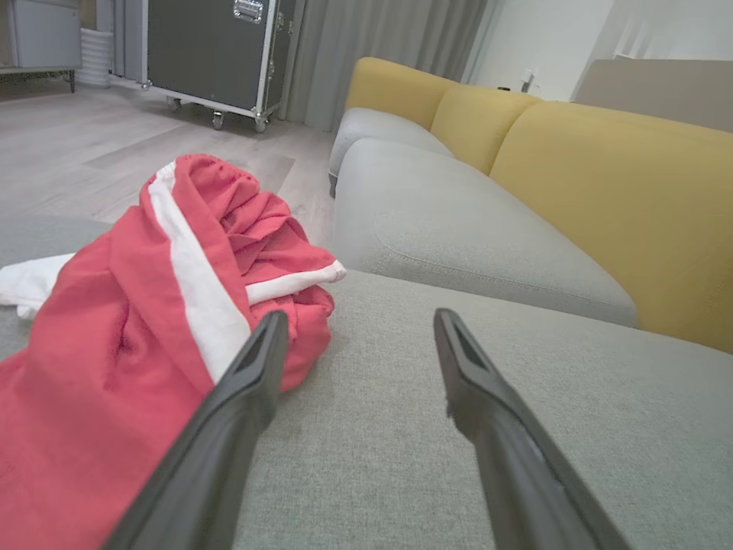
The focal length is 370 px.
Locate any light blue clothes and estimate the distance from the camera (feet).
Not in this picture
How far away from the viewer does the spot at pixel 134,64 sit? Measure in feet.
9.5ft
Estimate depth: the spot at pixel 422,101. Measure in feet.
8.4ft
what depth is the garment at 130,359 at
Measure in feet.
0.6ft
